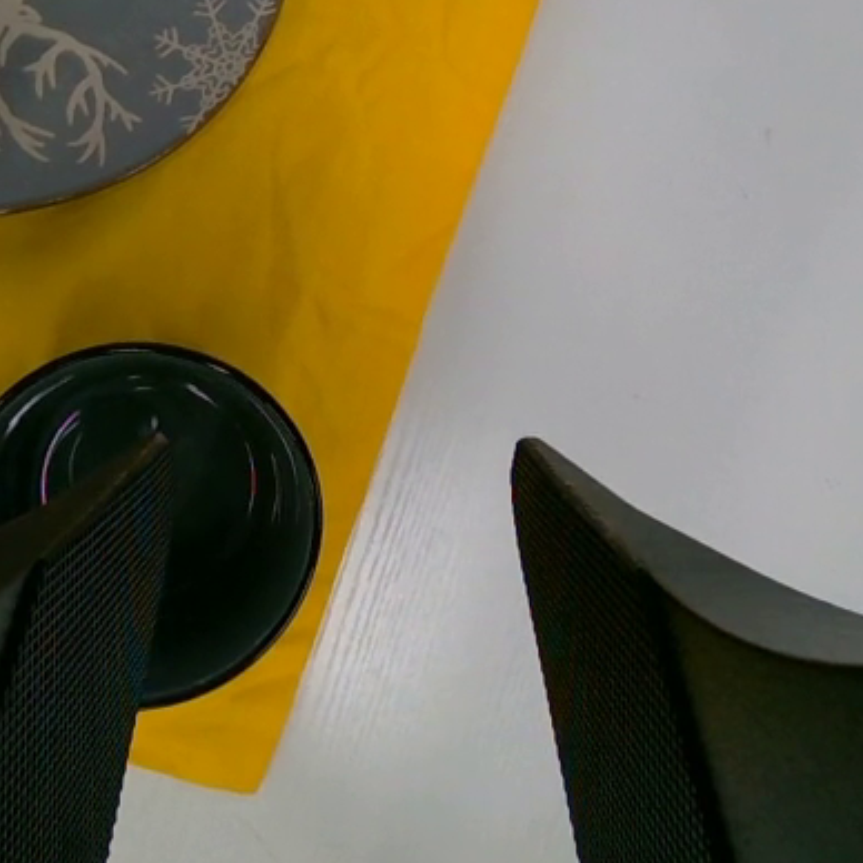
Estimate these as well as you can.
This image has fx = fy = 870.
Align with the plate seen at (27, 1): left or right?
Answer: Left
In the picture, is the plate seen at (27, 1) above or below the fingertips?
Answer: Above
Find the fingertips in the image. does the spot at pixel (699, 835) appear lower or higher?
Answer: Lower
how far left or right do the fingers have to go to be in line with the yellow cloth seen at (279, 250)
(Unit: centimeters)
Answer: Left by 2.4 centimeters
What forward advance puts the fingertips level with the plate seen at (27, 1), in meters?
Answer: About 0.187 meters
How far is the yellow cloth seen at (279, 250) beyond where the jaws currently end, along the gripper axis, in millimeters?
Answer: About 139 millimeters
